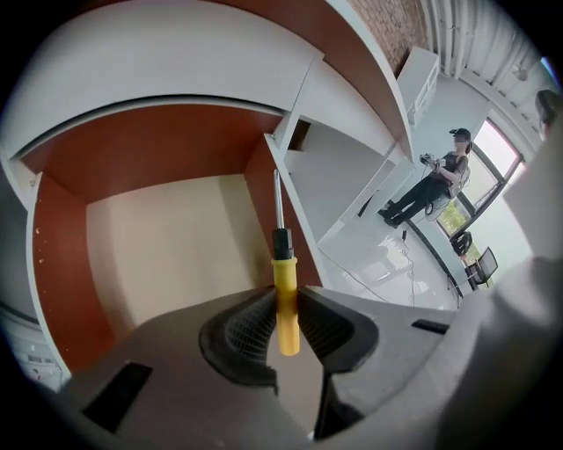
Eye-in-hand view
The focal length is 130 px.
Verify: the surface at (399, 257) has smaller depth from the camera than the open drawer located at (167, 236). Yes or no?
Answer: no
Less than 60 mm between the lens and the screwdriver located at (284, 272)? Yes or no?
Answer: no
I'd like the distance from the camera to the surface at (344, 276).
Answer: 101.9 cm
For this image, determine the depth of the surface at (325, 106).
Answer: 13.9 cm
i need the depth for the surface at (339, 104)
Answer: 14.2 cm
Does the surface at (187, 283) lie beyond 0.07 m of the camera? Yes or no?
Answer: yes
